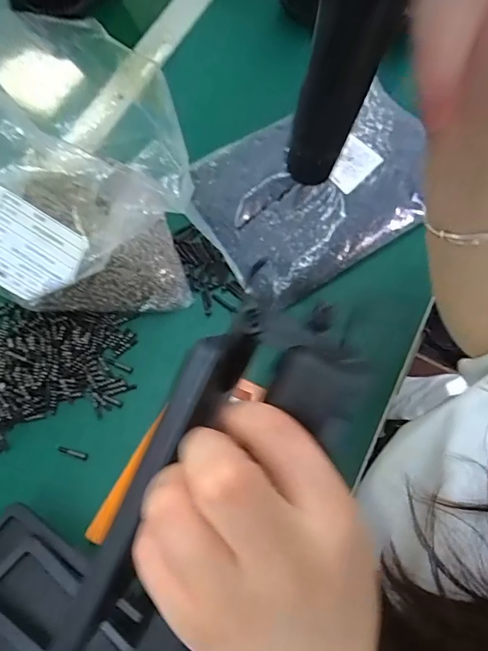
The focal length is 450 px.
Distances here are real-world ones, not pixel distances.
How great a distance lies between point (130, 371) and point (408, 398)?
0.331 m

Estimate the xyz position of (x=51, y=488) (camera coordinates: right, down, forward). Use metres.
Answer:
(-0.162, 0.137, 0.356)

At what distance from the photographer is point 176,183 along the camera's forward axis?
428 millimetres

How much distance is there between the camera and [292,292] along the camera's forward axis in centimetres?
44.2

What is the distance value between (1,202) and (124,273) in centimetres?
10.8

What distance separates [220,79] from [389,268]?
0.381 meters

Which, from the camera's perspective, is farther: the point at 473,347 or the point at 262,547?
the point at 473,347

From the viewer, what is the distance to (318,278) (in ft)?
1.477

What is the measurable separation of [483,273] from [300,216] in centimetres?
18.1

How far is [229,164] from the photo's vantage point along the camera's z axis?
50.4cm

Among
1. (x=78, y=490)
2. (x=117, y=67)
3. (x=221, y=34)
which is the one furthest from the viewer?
(x=221, y=34)

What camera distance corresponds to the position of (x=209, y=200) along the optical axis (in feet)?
1.614

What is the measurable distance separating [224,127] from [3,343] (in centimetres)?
47.4

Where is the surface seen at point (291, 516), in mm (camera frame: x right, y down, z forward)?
(15, 60, 133)

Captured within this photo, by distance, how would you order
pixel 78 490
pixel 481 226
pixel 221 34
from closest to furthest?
pixel 481 226 → pixel 78 490 → pixel 221 34

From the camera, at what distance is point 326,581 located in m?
0.131

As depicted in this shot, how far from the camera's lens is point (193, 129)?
70.5 centimetres

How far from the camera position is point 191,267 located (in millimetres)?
466

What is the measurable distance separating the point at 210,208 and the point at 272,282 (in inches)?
4.32

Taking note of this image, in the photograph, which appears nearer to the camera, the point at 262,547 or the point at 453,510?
the point at 262,547

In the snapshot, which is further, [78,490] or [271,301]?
[271,301]

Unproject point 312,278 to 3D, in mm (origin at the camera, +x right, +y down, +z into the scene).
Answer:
(65, -42, 449)

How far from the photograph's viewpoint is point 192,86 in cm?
66.7
